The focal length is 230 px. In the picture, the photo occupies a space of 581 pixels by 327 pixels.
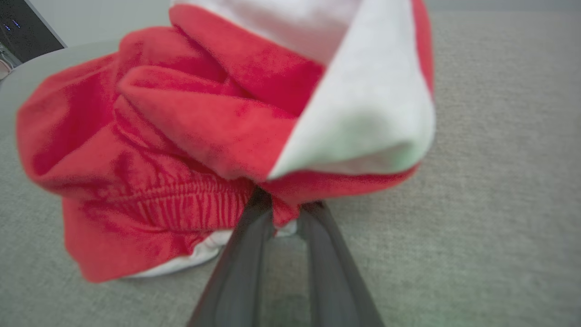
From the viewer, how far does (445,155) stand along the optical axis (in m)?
0.100

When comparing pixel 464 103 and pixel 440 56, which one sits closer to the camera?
pixel 464 103

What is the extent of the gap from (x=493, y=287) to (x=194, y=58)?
5.18 inches

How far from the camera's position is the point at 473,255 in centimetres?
7.6

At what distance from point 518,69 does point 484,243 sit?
124 millimetres

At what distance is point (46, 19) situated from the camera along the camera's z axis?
2.162ft

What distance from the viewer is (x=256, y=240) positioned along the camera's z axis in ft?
0.224

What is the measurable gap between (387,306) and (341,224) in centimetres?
3.0

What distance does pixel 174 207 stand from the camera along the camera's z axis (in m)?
0.087

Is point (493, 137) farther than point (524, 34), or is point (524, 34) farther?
point (524, 34)

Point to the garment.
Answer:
[189, 136]

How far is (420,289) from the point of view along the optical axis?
0.072 meters

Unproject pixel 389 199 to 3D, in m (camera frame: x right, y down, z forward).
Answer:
(0.040, 0.015, 0.092)

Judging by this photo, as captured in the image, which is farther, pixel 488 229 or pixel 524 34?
pixel 524 34

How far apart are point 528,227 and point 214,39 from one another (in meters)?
0.134

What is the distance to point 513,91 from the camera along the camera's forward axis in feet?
0.389

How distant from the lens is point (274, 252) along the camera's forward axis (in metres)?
0.085

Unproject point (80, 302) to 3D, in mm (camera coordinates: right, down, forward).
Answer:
(-83, 55, 83)
